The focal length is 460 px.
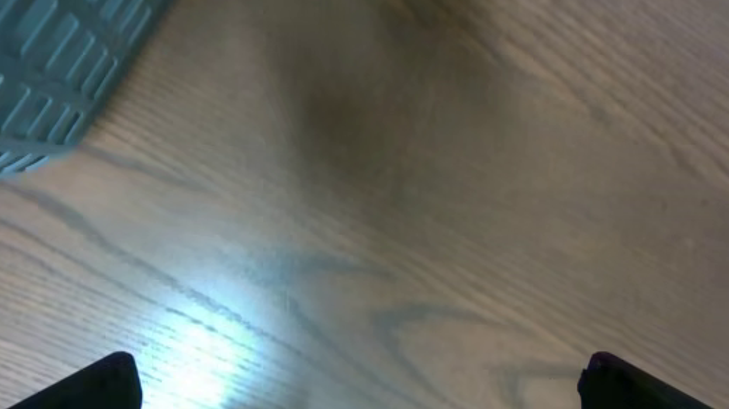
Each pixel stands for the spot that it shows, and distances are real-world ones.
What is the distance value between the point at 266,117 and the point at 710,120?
36.8cm

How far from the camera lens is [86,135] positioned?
0.309 metres

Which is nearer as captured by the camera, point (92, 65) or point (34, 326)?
point (92, 65)

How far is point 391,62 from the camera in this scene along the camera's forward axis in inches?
13.59

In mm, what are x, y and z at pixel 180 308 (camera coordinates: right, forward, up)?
(-129, 317, -73)

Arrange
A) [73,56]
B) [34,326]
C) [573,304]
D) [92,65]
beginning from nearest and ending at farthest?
1. [73,56]
2. [92,65]
3. [34,326]
4. [573,304]

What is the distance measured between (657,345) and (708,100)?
21.1cm

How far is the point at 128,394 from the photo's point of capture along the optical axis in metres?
0.092

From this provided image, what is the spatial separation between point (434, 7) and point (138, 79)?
22.1cm

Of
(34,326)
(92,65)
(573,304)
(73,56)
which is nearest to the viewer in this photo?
(73,56)

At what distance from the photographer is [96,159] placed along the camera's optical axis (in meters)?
0.309

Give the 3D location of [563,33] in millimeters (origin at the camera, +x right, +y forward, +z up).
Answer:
(159, 369, 137)

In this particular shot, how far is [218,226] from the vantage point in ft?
1.058

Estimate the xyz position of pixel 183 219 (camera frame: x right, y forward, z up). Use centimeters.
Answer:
(-12.7, 31.8, -1.1)

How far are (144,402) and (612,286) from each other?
0.370 metres

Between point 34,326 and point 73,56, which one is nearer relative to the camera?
point 73,56

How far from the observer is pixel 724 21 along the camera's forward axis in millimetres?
394

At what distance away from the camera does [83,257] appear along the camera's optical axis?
0.307 metres

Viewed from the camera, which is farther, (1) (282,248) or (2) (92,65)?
(1) (282,248)

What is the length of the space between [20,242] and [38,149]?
0.099 m

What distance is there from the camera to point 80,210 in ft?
1.008

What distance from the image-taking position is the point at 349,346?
0.336 metres

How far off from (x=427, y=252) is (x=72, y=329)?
256 millimetres
